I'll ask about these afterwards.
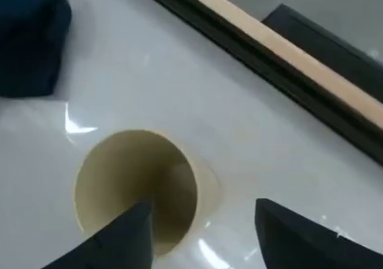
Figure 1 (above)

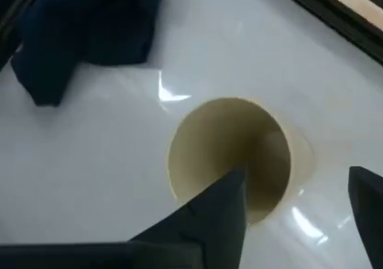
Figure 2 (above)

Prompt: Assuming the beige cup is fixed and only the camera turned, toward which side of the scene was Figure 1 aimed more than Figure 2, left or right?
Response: right

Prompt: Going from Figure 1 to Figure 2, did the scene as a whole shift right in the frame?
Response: yes

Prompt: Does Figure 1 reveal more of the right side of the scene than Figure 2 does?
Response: yes

